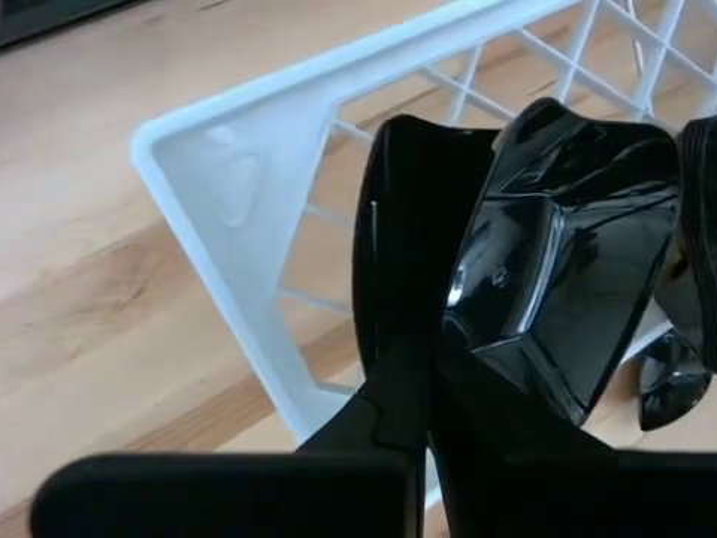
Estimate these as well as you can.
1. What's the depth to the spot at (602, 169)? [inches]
4.8
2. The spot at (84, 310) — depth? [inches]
10.0
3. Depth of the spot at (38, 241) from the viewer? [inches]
9.5
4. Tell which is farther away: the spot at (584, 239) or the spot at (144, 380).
spot at (144, 380)
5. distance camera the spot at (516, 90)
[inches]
12.5
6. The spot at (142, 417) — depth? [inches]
10.7
